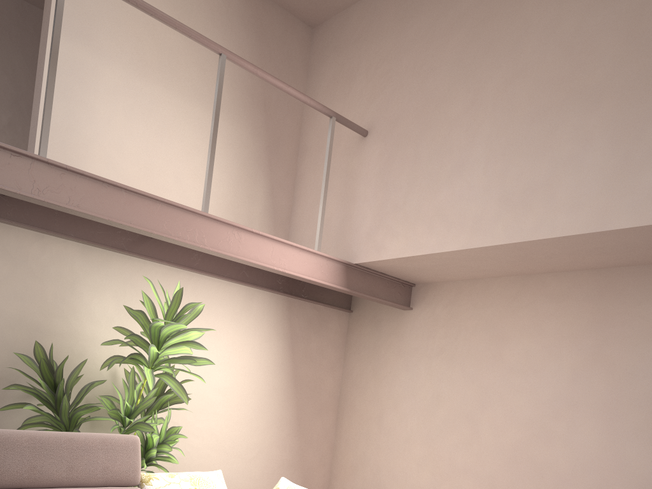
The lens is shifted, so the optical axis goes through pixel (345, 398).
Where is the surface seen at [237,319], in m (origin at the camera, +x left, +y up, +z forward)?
(0.82, 0.60, 4.37)

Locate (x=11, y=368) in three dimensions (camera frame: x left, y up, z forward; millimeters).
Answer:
(1805, 164, 3121)

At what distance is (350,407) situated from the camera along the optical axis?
504cm

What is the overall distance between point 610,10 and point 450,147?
3.43 ft

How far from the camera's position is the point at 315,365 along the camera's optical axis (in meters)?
4.93

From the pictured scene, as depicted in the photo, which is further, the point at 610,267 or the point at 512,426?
the point at 512,426

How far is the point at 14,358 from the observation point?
337 cm

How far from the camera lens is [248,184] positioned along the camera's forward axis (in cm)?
445

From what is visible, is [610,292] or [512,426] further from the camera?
[512,426]

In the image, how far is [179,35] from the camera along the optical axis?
13.1 ft

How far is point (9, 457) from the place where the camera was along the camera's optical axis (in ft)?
8.38

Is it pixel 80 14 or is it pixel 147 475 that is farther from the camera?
pixel 80 14

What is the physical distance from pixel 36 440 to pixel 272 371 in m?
2.19

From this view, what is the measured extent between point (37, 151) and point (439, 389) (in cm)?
305

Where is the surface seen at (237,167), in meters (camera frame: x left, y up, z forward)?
(0.82, 1.76, 4.38)

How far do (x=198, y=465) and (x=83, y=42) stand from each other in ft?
9.29

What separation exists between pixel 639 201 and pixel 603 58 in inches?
32.2

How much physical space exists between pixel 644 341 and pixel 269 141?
123 inches

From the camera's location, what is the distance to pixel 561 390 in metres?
3.66

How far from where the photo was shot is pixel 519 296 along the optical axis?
394cm

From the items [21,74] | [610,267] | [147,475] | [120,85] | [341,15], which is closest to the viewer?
[147,475]

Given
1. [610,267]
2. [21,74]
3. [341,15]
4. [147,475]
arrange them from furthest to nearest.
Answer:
[21,74] → [341,15] → [610,267] → [147,475]

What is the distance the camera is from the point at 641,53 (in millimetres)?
2799
